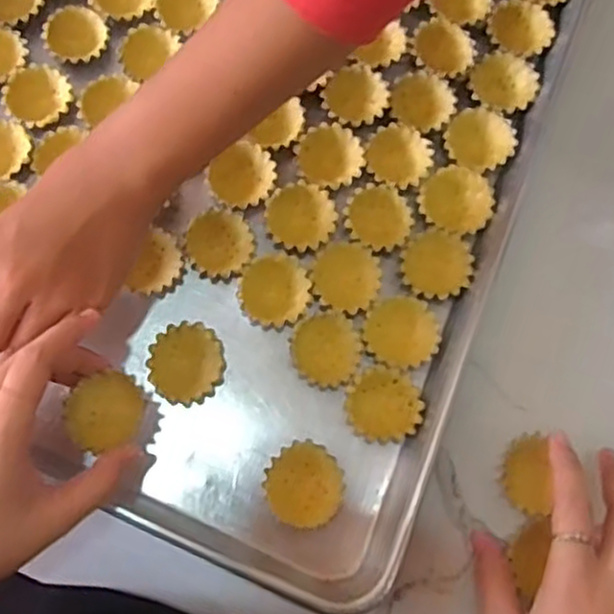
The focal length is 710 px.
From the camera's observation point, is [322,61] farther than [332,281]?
No

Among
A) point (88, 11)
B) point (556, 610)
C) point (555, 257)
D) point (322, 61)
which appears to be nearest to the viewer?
point (322, 61)

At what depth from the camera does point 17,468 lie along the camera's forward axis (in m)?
0.31

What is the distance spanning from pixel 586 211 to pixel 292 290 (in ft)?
0.71

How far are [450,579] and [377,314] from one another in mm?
156

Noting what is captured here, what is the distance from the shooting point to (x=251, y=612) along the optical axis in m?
0.41

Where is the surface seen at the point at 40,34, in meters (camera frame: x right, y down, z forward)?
(-0.180, -0.185, 0.449)

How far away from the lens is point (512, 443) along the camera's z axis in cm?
44.2

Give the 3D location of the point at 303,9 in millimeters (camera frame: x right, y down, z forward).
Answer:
(-2, -129, 296)

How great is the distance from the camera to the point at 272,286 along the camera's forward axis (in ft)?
1.48

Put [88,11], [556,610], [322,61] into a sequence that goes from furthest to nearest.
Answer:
[88,11] > [556,610] > [322,61]

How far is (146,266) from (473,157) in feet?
0.75

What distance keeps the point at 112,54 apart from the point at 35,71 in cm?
5.2

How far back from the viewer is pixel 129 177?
33.8 cm

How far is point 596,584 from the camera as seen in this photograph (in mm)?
372

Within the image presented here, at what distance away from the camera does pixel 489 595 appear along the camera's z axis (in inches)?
15.89

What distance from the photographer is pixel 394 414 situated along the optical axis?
0.43m

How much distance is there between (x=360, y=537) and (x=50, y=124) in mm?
316

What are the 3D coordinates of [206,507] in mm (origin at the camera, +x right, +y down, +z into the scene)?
(-61, 117, 429)

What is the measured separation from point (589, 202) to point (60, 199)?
0.36 meters

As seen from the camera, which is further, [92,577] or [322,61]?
[92,577]

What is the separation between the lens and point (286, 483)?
0.42m

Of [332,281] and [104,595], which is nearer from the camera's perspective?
[104,595]
